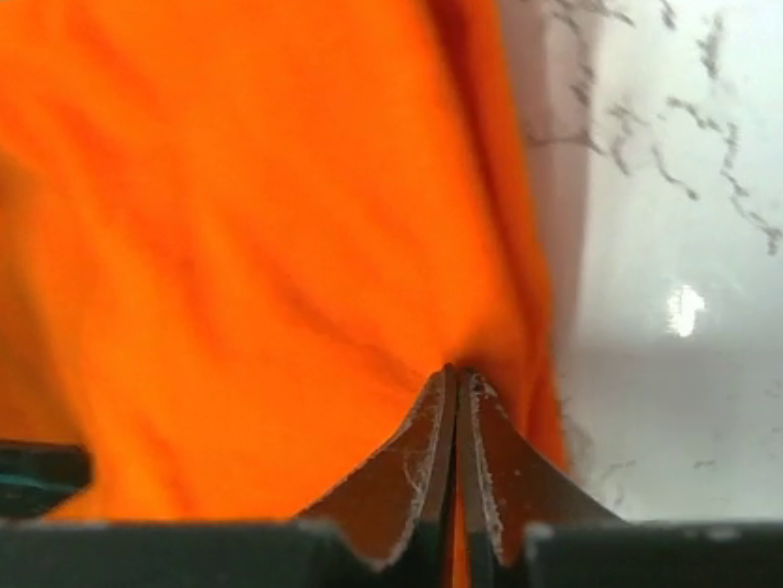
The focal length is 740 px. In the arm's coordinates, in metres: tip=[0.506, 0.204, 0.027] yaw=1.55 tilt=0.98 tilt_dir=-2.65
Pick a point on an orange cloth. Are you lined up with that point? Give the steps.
Orange cloth: at (228, 250)
Going straight down, the gripper lands at: (490, 382)
Offset right in the picture ≈ -0.064 m
Offset up in the picture ≈ 0.029 m
Picture right, in the arm's axes = (cos(yaw), sin(yaw)) = (cos(1.55), sin(1.55)) = (0.021, 1.000)
Picture up, in the arm's axes = (-sin(yaw), cos(yaw)) = (-1.000, 0.021)
Move = offset right × picture right + offset up × picture up = -0.064 × (0.021, 1.000) + 0.029 × (-1.000, 0.021) = (-0.030, -0.063) m
Target = tip + move = (0.506, 0.204) + (-0.030, -0.063) = (0.476, 0.141) m
Length of the move = √((-0.030)² + (-0.063)²) = 0.070 m
Lined up (within 0.02 m)? 0.070 ≥ 0.02, so no
